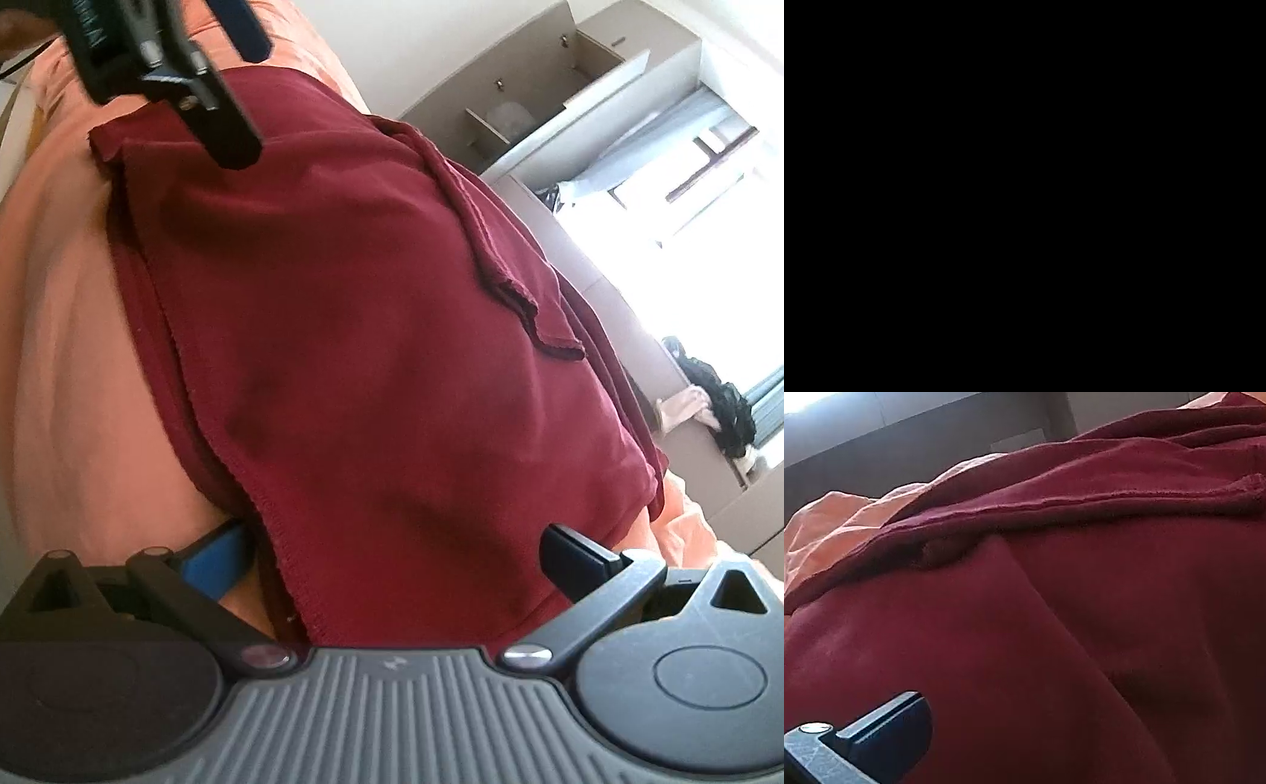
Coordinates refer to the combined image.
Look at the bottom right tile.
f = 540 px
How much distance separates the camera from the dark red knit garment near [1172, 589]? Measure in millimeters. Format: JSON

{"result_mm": 208}

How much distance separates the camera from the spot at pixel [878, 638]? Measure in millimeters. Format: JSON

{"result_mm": 224}

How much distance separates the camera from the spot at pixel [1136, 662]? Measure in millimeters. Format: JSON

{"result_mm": 195}

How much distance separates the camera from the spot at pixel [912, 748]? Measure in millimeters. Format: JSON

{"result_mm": 133}

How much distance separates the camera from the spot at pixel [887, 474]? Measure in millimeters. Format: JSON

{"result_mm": 2392}

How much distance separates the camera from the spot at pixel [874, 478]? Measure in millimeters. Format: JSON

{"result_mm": 2387}

